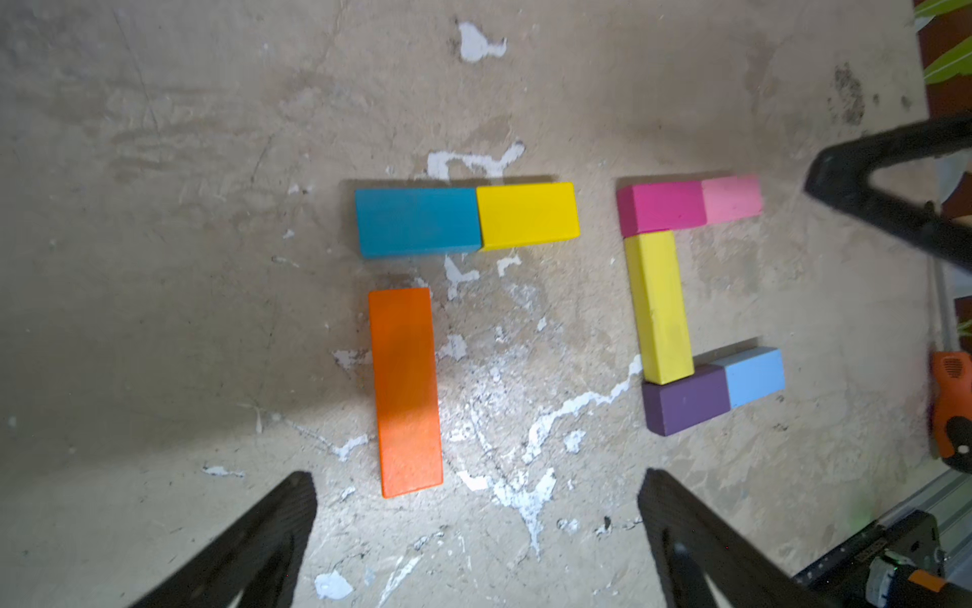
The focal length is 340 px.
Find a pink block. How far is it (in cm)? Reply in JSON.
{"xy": [734, 199], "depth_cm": 24.2}
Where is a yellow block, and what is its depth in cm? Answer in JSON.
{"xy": [528, 214], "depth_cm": 18.5}
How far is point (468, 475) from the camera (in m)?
0.183
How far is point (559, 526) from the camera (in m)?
0.201
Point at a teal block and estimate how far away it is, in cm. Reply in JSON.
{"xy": [410, 220], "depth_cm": 16.4}
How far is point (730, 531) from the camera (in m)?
0.072
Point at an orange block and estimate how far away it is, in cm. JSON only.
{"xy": [403, 343], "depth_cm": 16.0}
